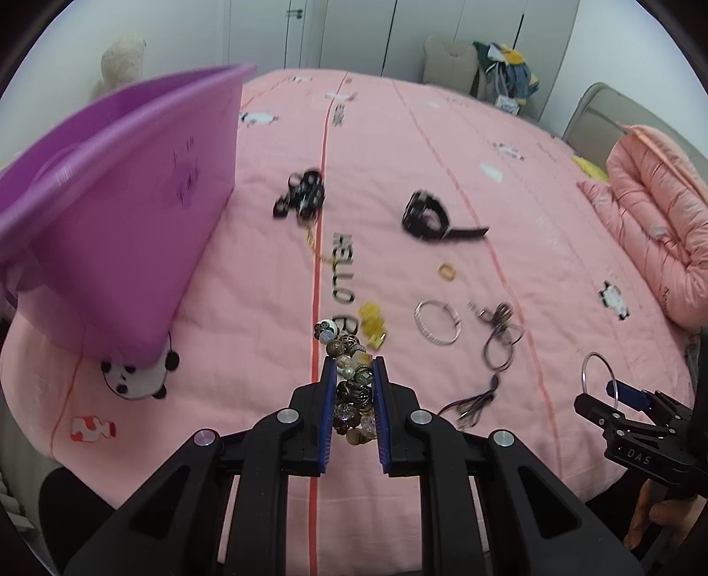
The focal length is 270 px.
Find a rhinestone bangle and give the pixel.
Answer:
[437,321]

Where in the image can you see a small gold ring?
(447, 271)

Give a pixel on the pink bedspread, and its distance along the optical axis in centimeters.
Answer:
[443,155], 52.8 centimeters

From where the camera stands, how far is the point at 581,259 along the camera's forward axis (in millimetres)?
398

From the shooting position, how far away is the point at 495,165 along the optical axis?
566 millimetres

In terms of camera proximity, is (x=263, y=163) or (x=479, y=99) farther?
(x=479, y=99)

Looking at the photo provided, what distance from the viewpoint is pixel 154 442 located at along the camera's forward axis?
0.477ft

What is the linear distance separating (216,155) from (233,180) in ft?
0.363

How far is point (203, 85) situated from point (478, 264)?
1.172ft

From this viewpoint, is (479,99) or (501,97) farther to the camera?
(479,99)

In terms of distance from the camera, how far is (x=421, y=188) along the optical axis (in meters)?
0.417

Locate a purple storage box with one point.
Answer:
(115, 213)

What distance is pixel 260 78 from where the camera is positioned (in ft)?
2.872

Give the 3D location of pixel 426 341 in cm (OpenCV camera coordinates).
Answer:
(6.9, 4.3, 25.2)

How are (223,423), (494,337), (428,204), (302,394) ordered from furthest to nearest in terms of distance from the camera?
1. (428,204)
2. (494,337)
3. (223,423)
4. (302,394)

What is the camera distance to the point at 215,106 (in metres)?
0.179

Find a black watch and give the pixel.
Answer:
[427, 215]

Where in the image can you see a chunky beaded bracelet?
(350,377)

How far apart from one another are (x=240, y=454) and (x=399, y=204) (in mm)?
376

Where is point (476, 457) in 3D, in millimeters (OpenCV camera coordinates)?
(34, 45, 61)

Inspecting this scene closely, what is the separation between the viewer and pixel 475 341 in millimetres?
258

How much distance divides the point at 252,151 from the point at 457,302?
0.418 m

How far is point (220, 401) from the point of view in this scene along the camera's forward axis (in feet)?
0.603
